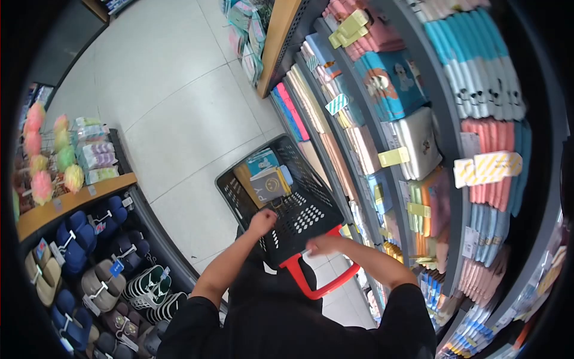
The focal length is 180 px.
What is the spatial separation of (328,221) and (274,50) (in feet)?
2.410

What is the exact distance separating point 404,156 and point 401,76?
0.657 feet

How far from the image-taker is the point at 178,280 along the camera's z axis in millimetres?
1158

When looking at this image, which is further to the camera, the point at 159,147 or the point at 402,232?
the point at 159,147

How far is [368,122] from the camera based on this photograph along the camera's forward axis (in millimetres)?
438

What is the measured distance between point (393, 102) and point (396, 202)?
0.300m

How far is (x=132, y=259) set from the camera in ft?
2.450

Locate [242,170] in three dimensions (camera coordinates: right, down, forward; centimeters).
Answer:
(-33.8, -8.5, 117.2)

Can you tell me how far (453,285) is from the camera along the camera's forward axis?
33.0 centimetres

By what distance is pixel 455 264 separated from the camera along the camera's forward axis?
0.990ft

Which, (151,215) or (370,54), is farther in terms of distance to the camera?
(151,215)

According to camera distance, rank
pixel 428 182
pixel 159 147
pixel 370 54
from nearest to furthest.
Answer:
pixel 370 54
pixel 428 182
pixel 159 147

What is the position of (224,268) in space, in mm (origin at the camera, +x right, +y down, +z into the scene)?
(-172, 207, 396)

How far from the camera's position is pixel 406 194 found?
454 mm

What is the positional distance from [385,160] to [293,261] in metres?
0.531

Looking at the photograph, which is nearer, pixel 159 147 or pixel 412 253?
pixel 412 253

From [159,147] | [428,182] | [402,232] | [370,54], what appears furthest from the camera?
[159,147]

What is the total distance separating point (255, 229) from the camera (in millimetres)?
550

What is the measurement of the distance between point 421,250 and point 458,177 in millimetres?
437

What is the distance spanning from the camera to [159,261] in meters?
1.118

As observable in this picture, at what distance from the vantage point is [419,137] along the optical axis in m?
0.373

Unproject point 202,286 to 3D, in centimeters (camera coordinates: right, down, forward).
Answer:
(-20.9, 23.3, 33.1)

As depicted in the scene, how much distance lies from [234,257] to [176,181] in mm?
1086
